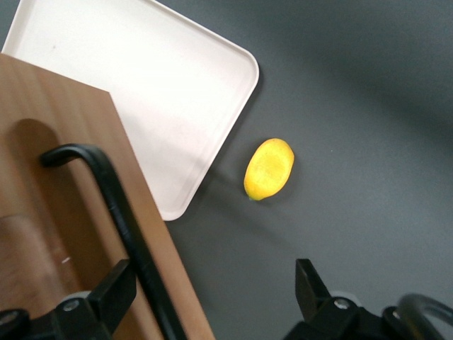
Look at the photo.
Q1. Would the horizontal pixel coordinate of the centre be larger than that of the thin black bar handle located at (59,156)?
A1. Yes

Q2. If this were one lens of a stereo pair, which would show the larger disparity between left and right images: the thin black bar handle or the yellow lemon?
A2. The thin black bar handle

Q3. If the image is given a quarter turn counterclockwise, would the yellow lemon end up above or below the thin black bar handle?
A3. Above

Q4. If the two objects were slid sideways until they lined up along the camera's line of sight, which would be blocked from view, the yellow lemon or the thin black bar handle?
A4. The yellow lemon

